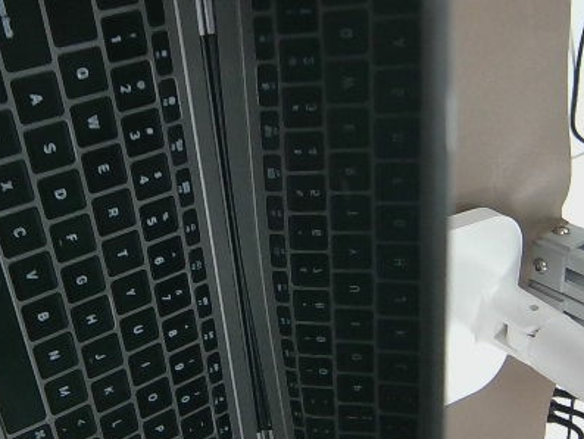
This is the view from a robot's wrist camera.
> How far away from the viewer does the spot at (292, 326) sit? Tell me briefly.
Somewhere near 342 millimeters.
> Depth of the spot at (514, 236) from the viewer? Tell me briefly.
418 millimeters from the camera.
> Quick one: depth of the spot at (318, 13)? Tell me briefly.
Around 276 millimeters.
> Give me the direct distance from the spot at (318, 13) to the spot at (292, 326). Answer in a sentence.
I get 151 millimeters.
